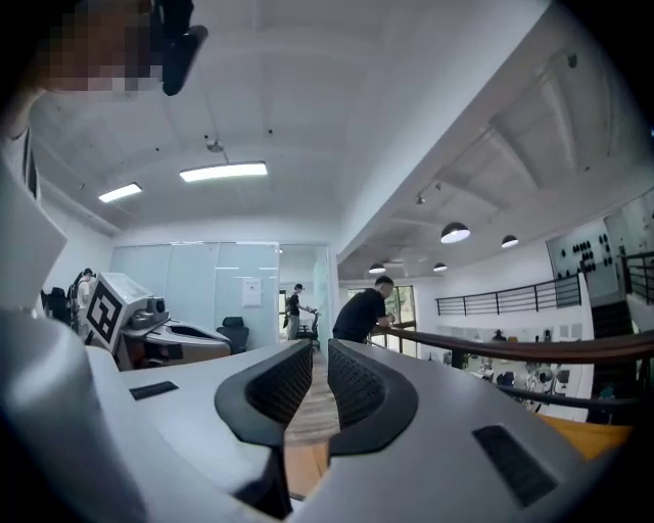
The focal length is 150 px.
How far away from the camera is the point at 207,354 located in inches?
5.35

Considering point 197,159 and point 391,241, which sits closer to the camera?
point 197,159

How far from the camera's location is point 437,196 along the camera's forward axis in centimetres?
315.6

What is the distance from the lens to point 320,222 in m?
2.979

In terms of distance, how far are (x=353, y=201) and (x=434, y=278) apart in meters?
6.414

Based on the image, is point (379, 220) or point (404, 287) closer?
point (379, 220)

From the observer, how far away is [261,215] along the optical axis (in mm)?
2765

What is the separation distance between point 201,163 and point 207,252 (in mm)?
1615

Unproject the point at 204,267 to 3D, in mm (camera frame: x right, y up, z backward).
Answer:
(-2144, -103, -2310)

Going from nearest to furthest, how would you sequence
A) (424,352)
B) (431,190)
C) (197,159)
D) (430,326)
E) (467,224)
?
(197,159) < (431,190) < (467,224) < (424,352) < (430,326)

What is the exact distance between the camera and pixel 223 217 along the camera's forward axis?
259.3 cm

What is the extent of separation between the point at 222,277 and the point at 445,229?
3.867 meters

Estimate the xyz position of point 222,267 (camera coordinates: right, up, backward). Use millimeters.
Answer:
(-1813, -101, -2387)

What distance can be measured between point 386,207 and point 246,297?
8.029 feet

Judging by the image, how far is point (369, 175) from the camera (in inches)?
64.27

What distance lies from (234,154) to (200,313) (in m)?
2.726

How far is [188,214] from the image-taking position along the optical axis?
2.453 meters

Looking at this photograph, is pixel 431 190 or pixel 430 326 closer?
pixel 431 190

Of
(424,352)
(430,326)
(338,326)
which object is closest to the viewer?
(338,326)

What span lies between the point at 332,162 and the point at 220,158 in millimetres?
1956

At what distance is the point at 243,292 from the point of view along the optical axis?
2393 mm

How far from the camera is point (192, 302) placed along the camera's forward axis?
2.128 meters

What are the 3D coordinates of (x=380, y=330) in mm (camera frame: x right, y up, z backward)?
(555, -711, -1458)
